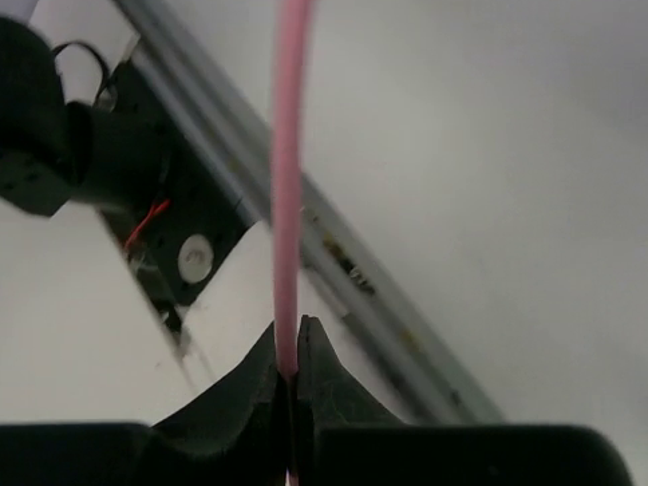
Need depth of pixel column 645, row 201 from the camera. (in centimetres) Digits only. 18.7
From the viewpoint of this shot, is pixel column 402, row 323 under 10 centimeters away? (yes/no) No.
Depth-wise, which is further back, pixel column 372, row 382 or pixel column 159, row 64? pixel column 159, row 64
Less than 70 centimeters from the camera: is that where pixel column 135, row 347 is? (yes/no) Yes.
